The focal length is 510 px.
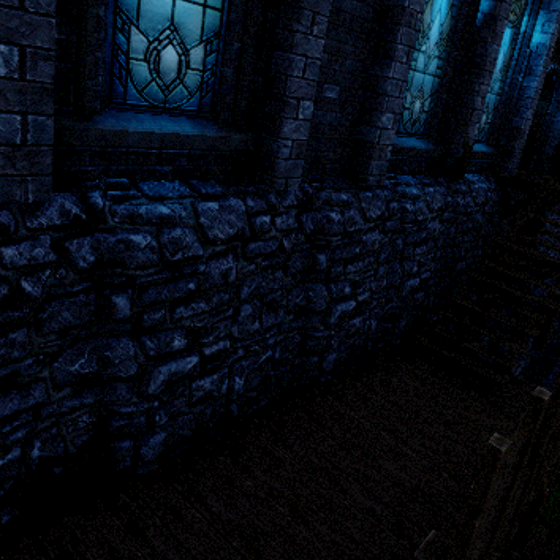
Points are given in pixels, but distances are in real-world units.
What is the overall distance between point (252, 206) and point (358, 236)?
207 centimetres

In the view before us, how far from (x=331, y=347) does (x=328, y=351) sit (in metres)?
0.10

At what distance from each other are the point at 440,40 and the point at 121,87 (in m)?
5.94

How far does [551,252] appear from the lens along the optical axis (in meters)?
16.3

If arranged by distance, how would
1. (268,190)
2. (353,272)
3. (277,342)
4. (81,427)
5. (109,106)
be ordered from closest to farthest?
(109,106) → (81,427) → (268,190) → (277,342) → (353,272)

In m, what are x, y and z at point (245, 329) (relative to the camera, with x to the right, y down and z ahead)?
(-0.38, 0.60, 6.52)

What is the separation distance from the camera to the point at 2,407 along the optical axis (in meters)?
4.74

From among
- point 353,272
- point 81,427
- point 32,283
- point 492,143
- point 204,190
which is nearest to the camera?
point 32,283

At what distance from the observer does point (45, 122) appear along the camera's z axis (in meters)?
4.26

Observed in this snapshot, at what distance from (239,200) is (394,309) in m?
4.22

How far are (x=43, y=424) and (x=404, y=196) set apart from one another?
6158mm

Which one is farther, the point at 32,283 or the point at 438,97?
the point at 438,97

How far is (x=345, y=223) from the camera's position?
7.30 m

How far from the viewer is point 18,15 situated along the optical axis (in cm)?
384

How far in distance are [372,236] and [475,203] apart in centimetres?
395

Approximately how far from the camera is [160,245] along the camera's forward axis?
5.30m

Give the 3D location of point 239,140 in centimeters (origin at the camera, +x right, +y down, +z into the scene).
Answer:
(-44, -165, 596)

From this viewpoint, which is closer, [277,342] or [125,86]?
[125,86]

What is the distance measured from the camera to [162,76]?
5276 mm

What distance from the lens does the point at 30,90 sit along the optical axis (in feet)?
13.4

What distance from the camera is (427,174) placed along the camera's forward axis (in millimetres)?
9696

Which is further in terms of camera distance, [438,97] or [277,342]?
[438,97]

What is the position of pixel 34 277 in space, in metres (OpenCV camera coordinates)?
(-2.00, -0.04, 4.61)
